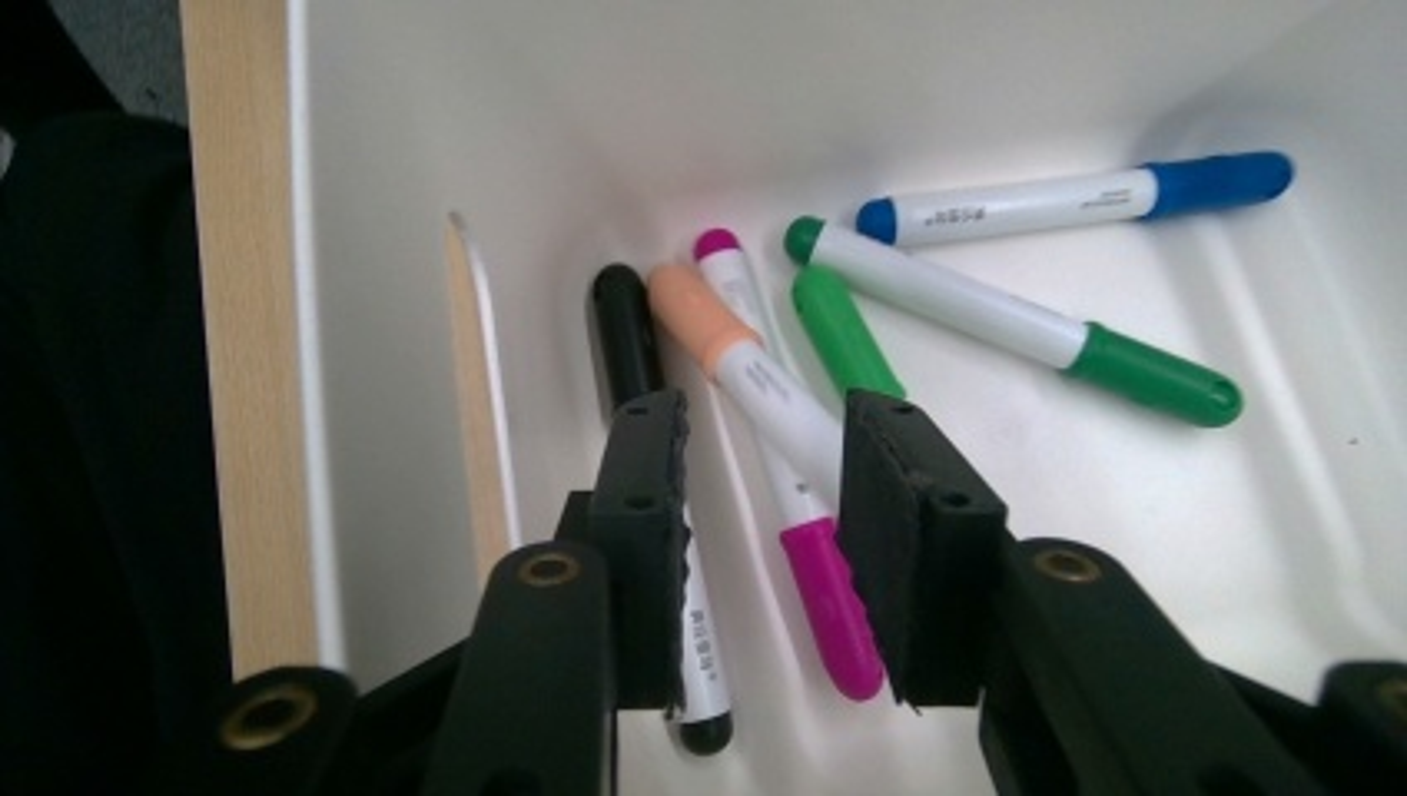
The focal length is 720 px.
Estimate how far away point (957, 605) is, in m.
0.073
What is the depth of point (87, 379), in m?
0.251
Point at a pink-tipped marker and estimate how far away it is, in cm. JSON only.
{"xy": [725, 263], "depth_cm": 21.2}
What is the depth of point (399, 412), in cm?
8.5
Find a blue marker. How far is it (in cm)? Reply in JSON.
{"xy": [1060, 197], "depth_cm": 21.5}
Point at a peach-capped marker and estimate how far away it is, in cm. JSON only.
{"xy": [741, 356], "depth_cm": 19.6}
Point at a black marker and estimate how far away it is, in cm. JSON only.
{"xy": [625, 339], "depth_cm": 19.9}
